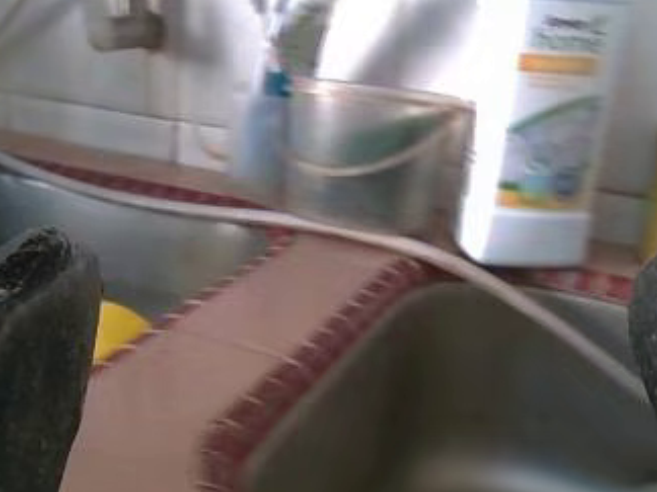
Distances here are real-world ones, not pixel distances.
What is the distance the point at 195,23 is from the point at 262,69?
12.3 cm

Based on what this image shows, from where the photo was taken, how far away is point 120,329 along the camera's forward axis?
521 millimetres

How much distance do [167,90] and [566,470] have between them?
0.43 m

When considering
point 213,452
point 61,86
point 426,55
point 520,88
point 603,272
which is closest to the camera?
point 213,452

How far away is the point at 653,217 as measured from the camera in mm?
527

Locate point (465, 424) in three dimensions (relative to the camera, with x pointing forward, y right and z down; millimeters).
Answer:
(534, 88, 115)

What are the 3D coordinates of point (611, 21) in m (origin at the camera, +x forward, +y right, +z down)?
(0.461, 0.158, -0.126)

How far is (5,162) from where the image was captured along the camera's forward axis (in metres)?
0.67

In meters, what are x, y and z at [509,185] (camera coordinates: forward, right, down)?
(0.488, 0.107, -0.036)

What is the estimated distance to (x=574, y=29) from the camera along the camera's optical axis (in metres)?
0.46

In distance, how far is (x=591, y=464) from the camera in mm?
518

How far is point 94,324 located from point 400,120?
0.41 m

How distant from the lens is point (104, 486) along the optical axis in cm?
27.5

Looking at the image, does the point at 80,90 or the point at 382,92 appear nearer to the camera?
the point at 382,92

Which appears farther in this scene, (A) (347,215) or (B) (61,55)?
(B) (61,55)

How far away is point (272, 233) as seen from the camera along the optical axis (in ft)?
1.80

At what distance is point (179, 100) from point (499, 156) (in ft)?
1.01

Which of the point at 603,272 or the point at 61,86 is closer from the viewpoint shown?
the point at 603,272

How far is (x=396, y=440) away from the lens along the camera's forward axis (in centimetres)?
50.9

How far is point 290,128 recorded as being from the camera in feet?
1.74

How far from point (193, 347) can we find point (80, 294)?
0.29m

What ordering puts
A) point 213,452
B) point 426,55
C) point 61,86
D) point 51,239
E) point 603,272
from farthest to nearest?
point 61,86 → point 426,55 → point 603,272 → point 213,452 → point 51,239

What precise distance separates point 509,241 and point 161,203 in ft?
0.83
